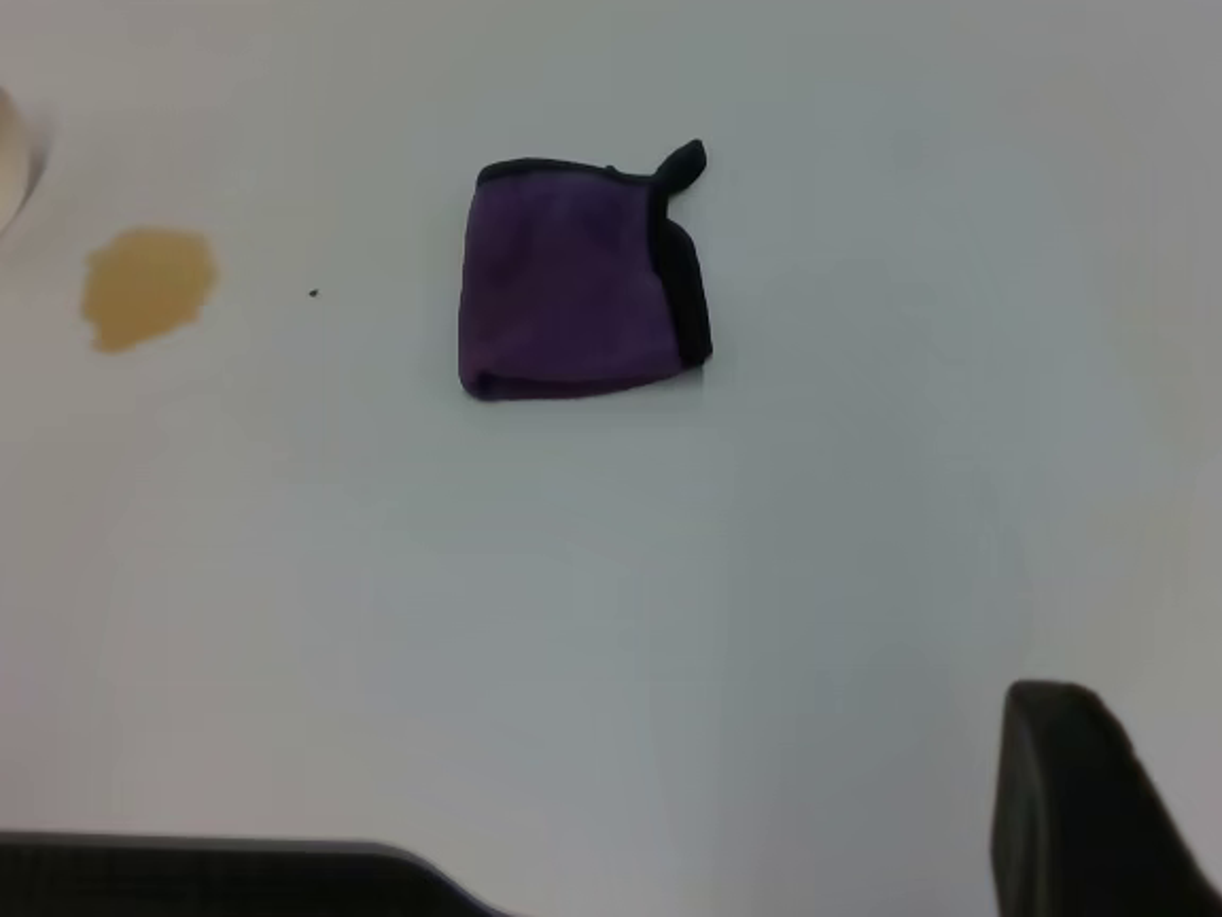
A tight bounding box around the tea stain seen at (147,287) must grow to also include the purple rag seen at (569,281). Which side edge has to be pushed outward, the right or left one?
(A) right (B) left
A
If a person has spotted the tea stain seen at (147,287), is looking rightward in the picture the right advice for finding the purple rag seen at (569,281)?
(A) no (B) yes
B
